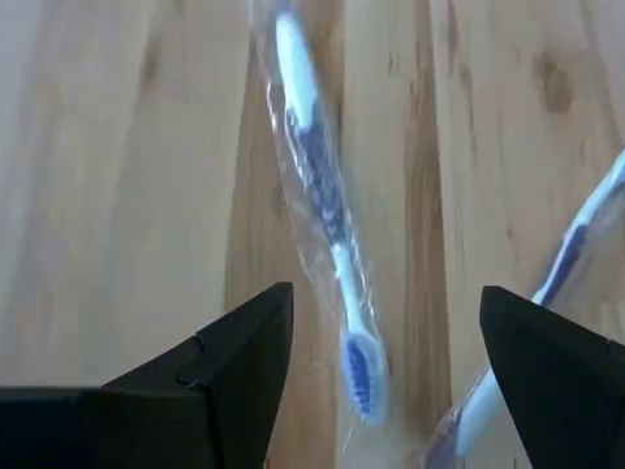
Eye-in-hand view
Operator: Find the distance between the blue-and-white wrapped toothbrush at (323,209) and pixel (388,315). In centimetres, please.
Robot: 5.1 centimetres.
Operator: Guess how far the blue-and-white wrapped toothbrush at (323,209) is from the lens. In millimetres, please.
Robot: 175 millimetres.
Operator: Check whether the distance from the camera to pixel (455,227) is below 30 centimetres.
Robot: Yes.
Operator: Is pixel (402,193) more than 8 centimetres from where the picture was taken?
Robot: Yes.
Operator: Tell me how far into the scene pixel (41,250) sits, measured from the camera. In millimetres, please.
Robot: 161 millimetres.
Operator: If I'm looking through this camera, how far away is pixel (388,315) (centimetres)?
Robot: 16.4 centimetres.
